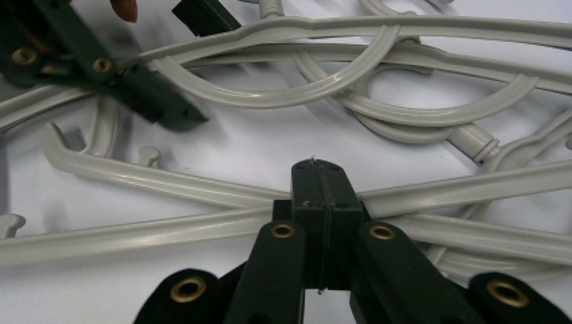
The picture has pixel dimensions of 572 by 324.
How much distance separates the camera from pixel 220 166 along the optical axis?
0.146 meters

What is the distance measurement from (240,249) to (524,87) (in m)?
0.158

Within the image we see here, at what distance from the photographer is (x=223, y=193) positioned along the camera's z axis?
12.8cm

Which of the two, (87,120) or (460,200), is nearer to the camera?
(460,200)

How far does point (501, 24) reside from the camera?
0.410ft

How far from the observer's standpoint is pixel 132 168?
5.24 inches

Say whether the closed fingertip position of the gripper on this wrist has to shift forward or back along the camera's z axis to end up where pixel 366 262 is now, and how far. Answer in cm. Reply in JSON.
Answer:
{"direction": "back", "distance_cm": 4.8}

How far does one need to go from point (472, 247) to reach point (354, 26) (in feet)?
0.339

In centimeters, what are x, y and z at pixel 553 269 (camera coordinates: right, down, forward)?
(8.5, 3.4, 9.3)

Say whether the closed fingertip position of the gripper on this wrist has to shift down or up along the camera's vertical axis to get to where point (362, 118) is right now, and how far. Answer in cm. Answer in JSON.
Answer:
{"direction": "up", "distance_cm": 2.9}

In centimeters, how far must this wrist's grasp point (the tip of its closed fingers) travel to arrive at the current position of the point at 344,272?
4.3

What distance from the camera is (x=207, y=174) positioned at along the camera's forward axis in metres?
0.144

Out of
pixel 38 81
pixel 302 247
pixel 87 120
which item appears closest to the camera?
pixel 302 247

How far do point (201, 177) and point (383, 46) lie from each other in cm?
10.4

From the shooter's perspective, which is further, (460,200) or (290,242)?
(460,200)

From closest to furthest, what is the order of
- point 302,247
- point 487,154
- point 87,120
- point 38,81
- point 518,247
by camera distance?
point 302,247
point 518,247
point 38,81
point 487,154
point 87,120

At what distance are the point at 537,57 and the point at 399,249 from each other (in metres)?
0.192

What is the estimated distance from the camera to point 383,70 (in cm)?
17.4

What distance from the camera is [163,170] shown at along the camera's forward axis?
0.133 m

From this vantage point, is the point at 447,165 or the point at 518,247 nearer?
the point at 518,247

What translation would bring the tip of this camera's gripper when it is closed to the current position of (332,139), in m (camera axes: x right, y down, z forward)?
(0.015, -0.018, 0.040)

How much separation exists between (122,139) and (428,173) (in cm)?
15.7

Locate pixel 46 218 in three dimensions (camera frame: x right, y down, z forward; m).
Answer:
(-0.111, 0.026, 0.135)

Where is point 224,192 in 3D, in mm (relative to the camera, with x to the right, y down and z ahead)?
(-26, 13, 125)

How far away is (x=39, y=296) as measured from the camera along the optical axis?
11.9 cm

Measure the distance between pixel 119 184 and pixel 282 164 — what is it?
8.0 centimetres

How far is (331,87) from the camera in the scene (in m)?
0.137
